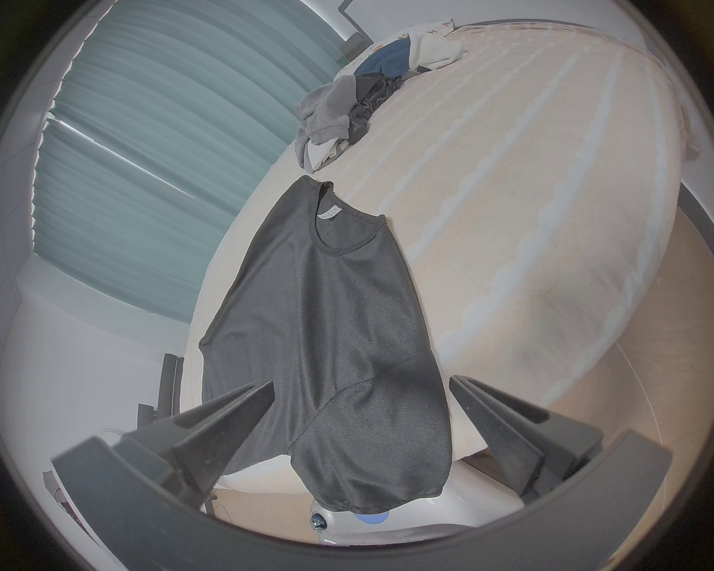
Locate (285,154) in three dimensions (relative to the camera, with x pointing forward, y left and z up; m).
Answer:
(0.909, 0.391, 0.727)

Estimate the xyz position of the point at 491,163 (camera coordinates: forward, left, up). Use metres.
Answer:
(0.136, -0.124, 0.111)

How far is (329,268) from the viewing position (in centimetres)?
22.5

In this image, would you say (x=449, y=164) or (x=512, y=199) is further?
(x=449, y=164)

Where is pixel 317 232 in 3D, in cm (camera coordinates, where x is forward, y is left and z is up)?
(27.4, 5.7, 7.7)

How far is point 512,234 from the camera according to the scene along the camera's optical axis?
11.0 centimetres

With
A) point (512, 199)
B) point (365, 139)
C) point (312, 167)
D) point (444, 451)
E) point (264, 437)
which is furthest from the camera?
point (312, 167)

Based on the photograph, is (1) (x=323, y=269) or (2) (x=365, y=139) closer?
(1) (x=323, y=269)

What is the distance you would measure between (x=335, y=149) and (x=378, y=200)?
8.99 inches

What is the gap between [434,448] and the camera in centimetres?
9.6

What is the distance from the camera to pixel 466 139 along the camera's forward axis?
16.4cm

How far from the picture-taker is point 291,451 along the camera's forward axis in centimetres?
15.5

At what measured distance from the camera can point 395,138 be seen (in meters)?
0.251

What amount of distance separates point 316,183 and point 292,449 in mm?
393

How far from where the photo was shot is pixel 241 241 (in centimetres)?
66.8

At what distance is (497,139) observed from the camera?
0.138m

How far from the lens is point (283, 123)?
1119mm

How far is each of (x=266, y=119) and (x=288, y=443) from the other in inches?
68.06

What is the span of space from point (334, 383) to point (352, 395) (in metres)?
0.022

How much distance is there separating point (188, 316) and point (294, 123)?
2.428 m

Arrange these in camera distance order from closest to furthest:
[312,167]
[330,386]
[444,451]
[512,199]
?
[444,451] → [512,199] → [330,386] → [312,167]

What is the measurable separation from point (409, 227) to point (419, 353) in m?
0.114

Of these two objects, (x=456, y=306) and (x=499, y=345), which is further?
(x=456, y=306)
